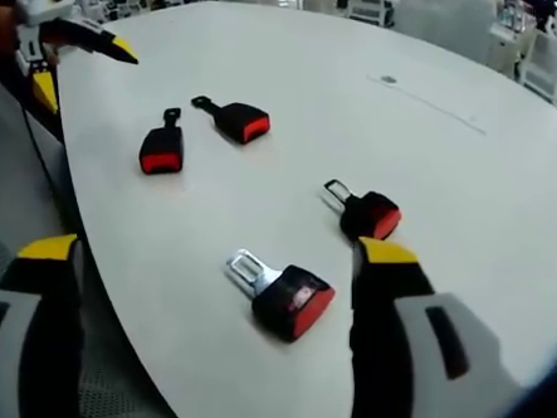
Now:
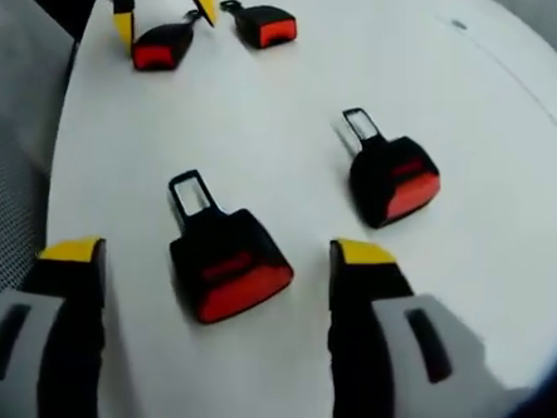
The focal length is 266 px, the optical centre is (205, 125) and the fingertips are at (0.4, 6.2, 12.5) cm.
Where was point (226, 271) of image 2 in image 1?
[299, 301]
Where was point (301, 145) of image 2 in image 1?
[301, 215]
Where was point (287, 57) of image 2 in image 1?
[266, 146]
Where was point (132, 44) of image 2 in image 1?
[140, 154]
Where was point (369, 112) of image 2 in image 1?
[341, 181]
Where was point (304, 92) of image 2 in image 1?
[289, 174]
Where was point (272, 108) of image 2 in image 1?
[271, 192]
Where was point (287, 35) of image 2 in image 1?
[263, 129]
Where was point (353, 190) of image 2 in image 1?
[346, 236]
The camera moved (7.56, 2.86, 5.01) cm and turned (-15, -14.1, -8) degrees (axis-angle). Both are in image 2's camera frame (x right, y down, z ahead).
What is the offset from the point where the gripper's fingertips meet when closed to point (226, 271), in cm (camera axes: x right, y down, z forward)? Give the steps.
In image 1: (299, 301)
Lens distortion: too large to triangulate
Depth by eye ≈ 10.2 cm
Right of the camera ≈ 0.9 cm
Down from the camera ≈ 6.3 cm
From the fingertips = (right, down, depth) - fingertips = (0.9, 6.3, 10.2) - (0.4, 6.2, 12.5) = (0.5, 0.1, -2.3) cm
Would the fingertips close on that exact spot? yes
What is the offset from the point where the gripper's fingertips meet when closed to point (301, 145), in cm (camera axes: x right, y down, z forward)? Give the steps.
In image 1: (301, 215)
Lens distortion: too large to triangulate
Depth by eye ≈ 17.7 cm
Right of the camera ≈ 6.7 cm
Down from the camera ≈ 1.4 cm
From the fingertips = (right, down, depth) - fingertips = (6.7, 1.4, 17.7) - (0.4, 6.2, 12.5) = (6.3, -4.8, 5.2) cm
Would the fingertips close on that exact spot? no
